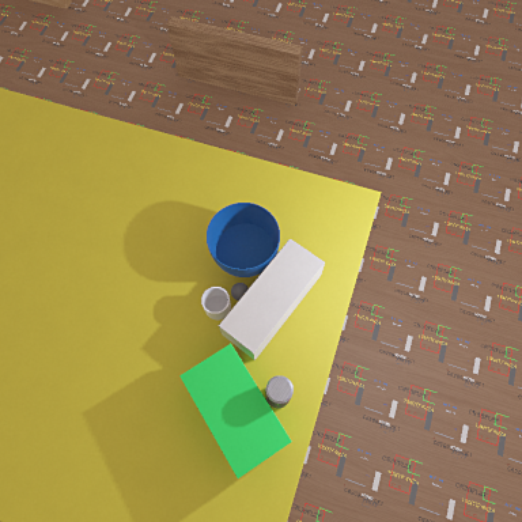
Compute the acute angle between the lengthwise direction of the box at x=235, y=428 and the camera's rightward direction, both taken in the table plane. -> Roughly 57°.
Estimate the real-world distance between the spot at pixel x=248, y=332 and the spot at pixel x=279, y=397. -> Roughly 159 mm.
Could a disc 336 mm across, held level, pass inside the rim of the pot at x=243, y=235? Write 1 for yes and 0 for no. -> 0
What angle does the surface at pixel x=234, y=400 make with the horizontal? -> Roughly 0°.
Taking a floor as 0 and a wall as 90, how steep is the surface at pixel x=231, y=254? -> Roughly 0°.
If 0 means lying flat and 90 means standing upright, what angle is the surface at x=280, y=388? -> Roughly 0°.
